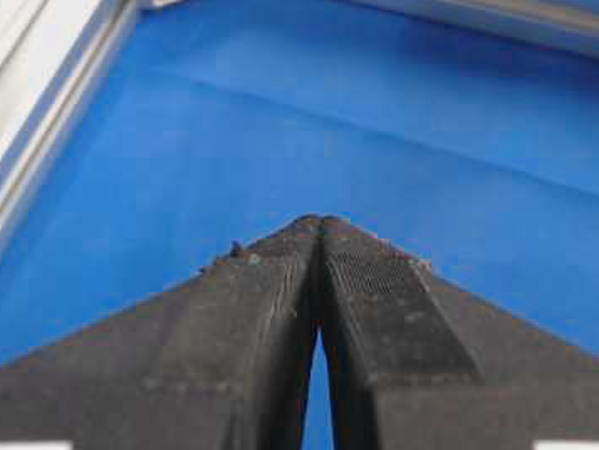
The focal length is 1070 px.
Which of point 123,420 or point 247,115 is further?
point 247,115

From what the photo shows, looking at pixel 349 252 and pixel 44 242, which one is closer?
pixel 349 252

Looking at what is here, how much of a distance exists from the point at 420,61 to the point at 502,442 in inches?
9.91

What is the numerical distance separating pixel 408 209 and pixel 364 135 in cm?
2.7

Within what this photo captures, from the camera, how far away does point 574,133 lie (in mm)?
300

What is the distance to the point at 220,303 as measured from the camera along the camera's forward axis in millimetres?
101

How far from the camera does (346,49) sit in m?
0.314

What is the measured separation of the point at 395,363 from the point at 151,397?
0.020 meters

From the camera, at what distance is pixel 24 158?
26.7 cm

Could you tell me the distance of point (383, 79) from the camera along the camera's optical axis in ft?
1.010

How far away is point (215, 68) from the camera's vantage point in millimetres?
306

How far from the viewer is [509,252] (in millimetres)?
273

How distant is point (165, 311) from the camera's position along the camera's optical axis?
98 mm

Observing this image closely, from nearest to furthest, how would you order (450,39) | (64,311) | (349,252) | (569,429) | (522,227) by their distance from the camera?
(569,429) < (349,252) < (64,311) < (522,227) < (450,39)

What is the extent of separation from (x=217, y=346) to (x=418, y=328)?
0.059 feet

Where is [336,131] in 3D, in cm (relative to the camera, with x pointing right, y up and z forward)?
(1.0, 2.6, 29.4)

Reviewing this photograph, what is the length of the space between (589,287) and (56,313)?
13.1 centimetres

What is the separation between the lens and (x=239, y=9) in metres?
0.322

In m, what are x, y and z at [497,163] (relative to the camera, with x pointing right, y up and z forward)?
(0.054, 0.017, 0.291)

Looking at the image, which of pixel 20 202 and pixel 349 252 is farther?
pixel 20 202

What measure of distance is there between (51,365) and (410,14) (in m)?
0.258

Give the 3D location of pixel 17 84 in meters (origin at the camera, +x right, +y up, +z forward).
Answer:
(-0.070, 0.035, 0.265)

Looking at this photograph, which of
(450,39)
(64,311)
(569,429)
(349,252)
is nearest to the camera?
(569,429)
